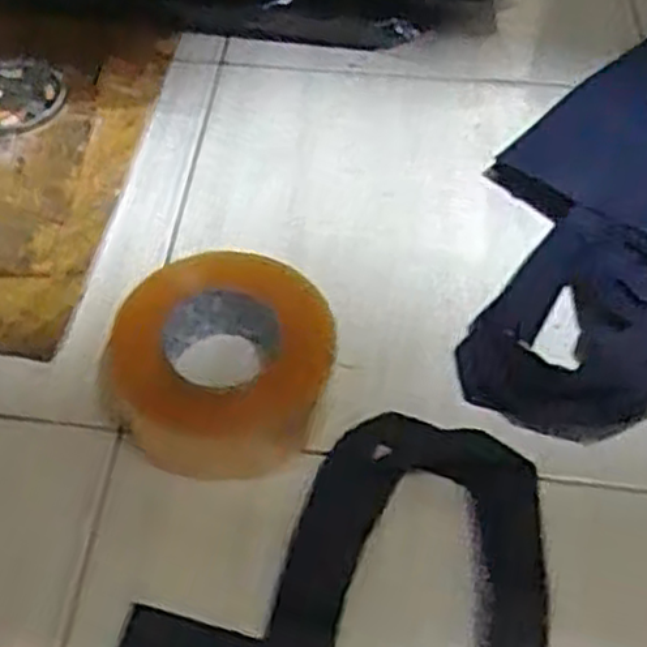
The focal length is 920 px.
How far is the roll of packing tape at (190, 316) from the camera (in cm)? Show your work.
Opposite edges: (101, 362), (334, 362)
Real size ≈ 15.4 cm
Size in the image = 334 − 101 = 233 px
Distance from the camera = focal length × real size / size in the image = 920 × 15.4 / 233 = 60.8 cm
